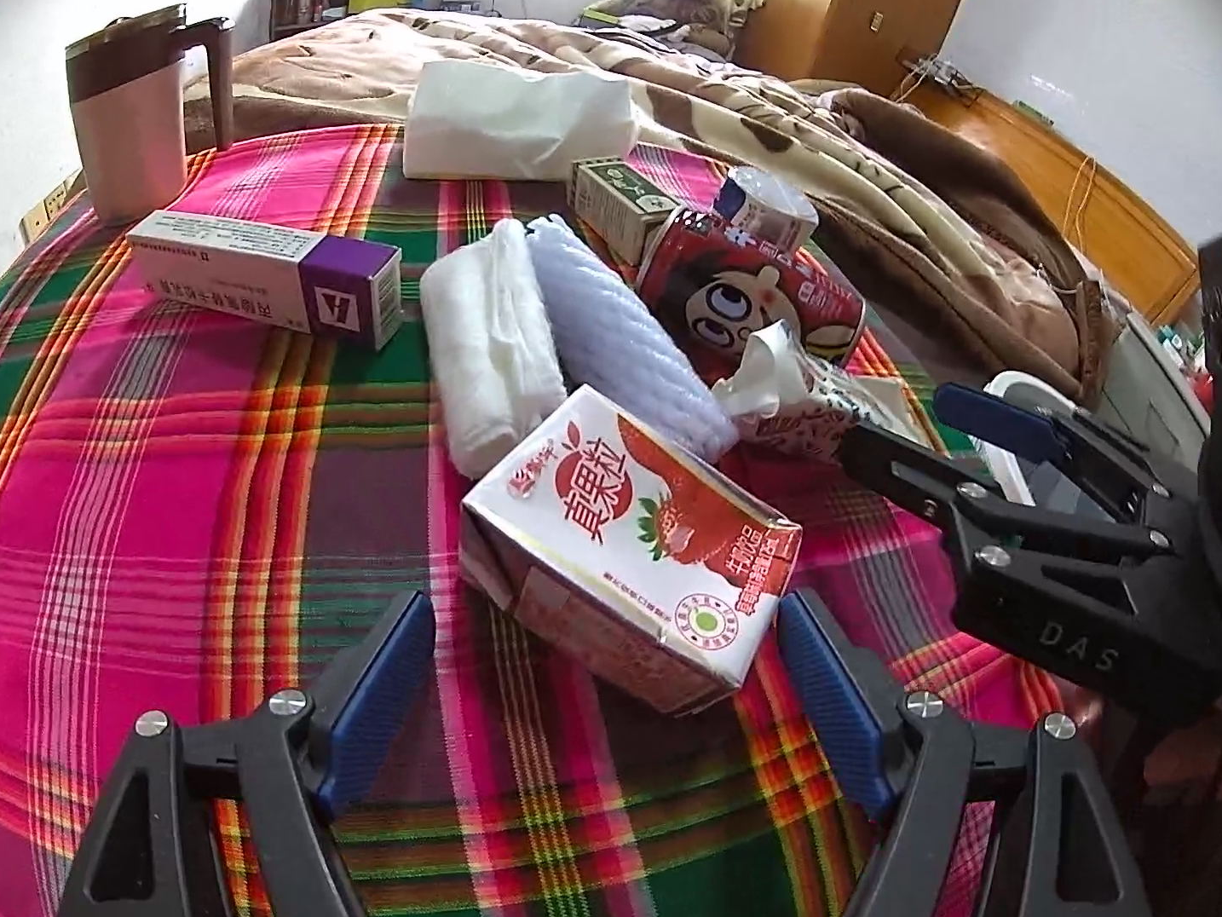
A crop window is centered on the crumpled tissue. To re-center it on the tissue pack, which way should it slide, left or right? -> left
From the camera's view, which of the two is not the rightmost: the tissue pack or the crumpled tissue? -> the tissue pack
